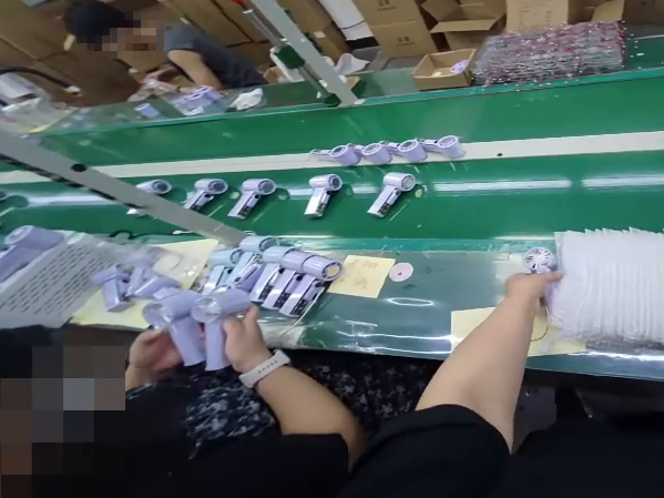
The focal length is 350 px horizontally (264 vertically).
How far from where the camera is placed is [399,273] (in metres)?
0.76

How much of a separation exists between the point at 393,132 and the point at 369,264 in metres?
0.83

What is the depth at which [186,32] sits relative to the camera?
1.97 m

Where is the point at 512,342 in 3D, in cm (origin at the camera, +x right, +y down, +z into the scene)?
(18.2, 14.0, 36.1)

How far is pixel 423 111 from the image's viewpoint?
1.13 m

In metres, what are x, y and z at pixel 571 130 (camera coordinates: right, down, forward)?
(0.793, -0.545, 0.992)

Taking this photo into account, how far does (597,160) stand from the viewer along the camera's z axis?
0.64 metres

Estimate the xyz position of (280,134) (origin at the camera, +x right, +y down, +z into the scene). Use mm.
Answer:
(-234, -691, 1778)

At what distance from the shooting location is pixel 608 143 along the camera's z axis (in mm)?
617

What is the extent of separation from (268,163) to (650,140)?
1057 mm

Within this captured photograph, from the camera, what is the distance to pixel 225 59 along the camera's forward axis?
1970 mm

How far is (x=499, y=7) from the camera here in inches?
84.46

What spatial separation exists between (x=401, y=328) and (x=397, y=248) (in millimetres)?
226

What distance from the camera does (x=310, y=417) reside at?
0.67m

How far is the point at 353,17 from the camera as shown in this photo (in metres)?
2.76
